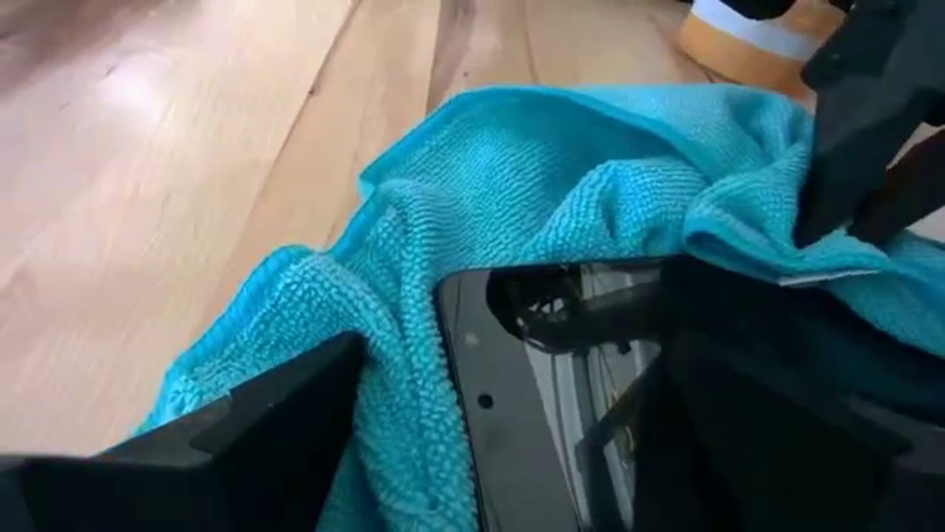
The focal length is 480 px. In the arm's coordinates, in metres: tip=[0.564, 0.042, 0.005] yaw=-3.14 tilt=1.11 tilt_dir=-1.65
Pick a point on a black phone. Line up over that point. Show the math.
Black phone: pixel (550, 387)
Where the gripper would land: (520, 353)
Gap right in the image ≈ 0.005 m
Gap up in the image ≈ -0.010 m
Image right, in the arm's axes = (cos(yaw), sin(yaw)) = (cos(-3.14), sin(-3.14)) = (-1.000, -0.002)
Image up, in the arm's axes = (-sin(yaw), cos(yaw)) = (0.002, -1.000)
Move = gap right × image right + gap up × image up = 0.005 × (-1.000, -0.002) + (-0.010) × (0.002, -1.000) = (-0.005, 0.010) m
Target = tip + move = (0.564, 0.042) + (-0.005, 0.010) = (0.559, 0.052) m
Length of the move = √((-0.005)² + 0.010²) = 0.011 m
Lined up already (within 0.02 m)? 0.011 < 0.02, so yes
